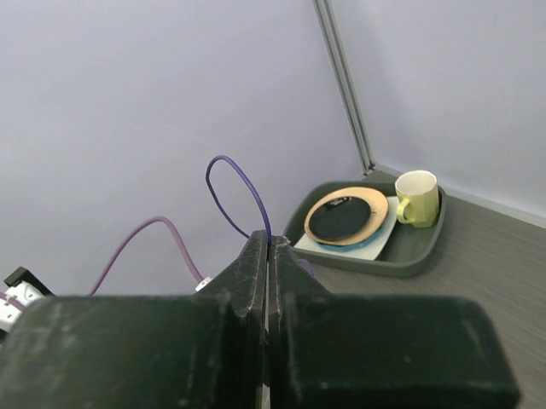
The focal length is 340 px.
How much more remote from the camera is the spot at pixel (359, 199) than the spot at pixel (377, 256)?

Around 0.109m, I think.

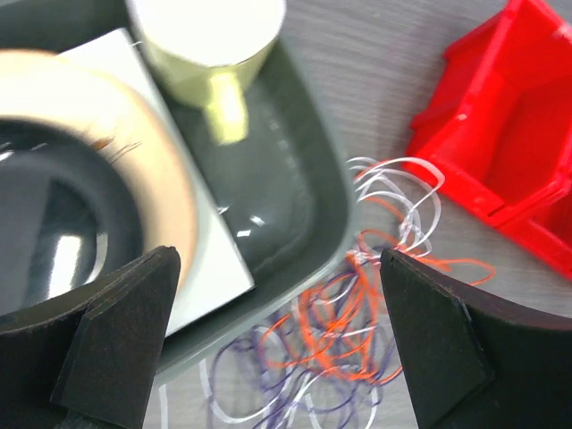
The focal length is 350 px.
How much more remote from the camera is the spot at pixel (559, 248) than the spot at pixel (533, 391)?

Around 0.288m, I think.

